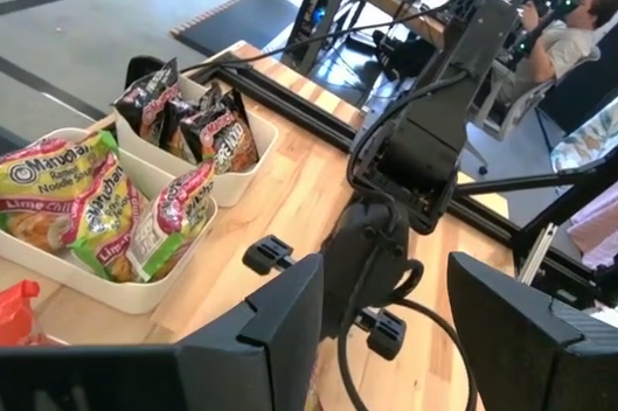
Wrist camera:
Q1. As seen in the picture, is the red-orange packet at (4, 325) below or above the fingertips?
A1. below

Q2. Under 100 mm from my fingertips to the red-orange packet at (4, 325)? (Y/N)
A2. N

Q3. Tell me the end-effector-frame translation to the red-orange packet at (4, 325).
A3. left 234 mm, down 100 mm and forward 103 mm

